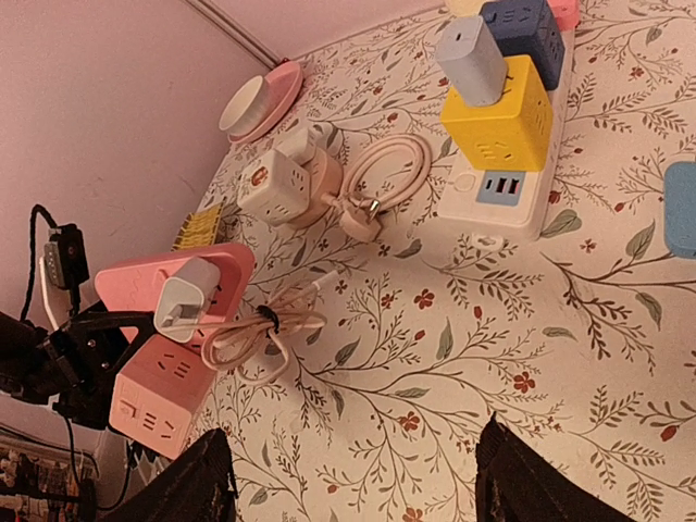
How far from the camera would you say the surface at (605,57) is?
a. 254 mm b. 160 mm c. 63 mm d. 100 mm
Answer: a
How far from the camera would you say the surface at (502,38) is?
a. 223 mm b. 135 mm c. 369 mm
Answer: a
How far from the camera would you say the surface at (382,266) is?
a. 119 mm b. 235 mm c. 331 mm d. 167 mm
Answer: c
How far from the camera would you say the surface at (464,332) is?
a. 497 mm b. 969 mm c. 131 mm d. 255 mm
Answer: d
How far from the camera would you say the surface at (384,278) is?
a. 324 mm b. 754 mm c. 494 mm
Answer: a
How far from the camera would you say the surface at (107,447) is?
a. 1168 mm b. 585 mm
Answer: b
